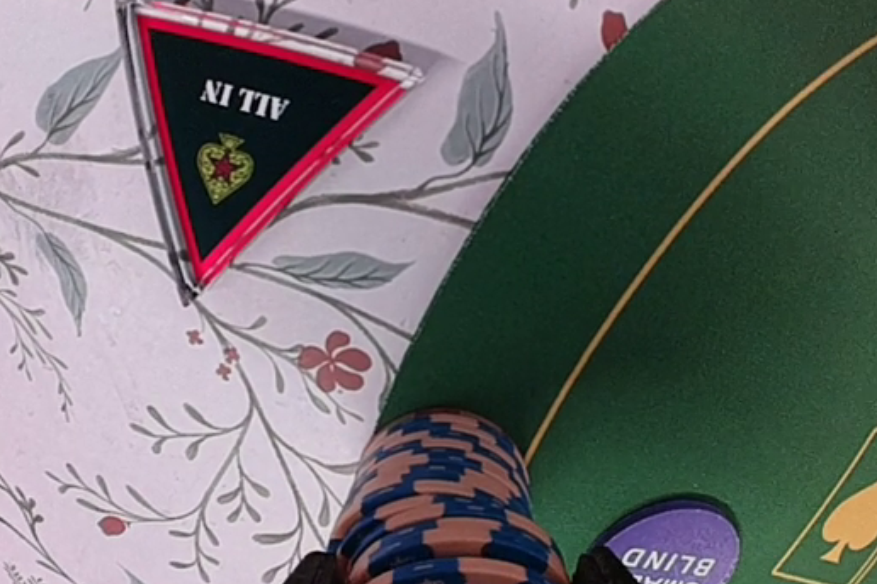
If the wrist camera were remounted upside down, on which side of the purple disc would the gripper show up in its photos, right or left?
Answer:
Right
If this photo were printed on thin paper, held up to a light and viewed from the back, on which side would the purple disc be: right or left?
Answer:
Left
